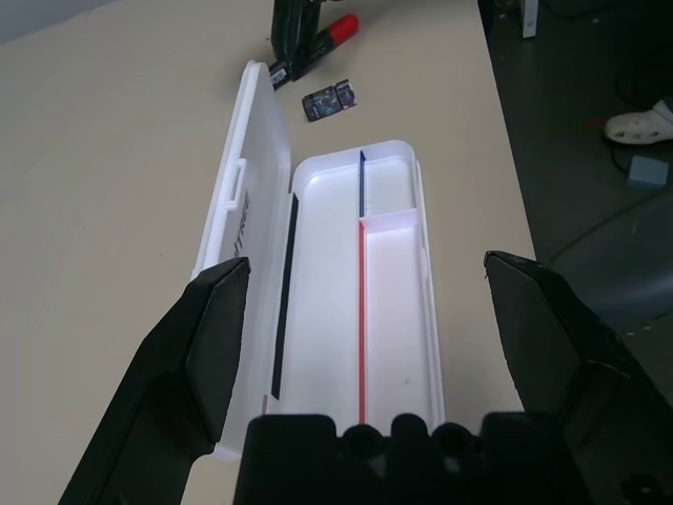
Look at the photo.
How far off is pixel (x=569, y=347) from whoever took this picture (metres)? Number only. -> 0.079
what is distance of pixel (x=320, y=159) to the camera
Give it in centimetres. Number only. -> 29.5
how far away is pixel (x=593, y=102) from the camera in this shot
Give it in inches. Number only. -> 47.5
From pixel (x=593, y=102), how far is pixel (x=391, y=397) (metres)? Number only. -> 1.348
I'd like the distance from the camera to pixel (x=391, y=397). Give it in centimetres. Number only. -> 20.4
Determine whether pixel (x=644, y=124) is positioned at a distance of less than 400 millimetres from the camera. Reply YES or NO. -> NO.
